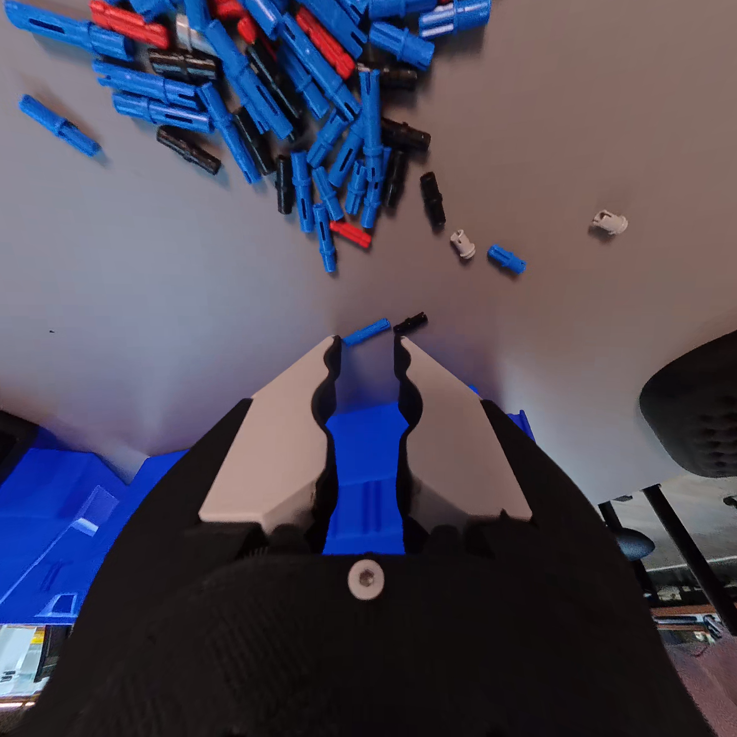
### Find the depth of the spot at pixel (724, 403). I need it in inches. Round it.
It's about 6 in away.

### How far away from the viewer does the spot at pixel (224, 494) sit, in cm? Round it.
About 7 cm.

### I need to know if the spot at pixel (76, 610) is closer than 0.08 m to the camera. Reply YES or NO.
NO

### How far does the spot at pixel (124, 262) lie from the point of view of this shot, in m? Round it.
I'd estimate 0.12 m.

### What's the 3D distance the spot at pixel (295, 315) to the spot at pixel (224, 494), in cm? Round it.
Roughly 9 cm.

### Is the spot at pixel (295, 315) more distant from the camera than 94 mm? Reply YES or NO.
YES

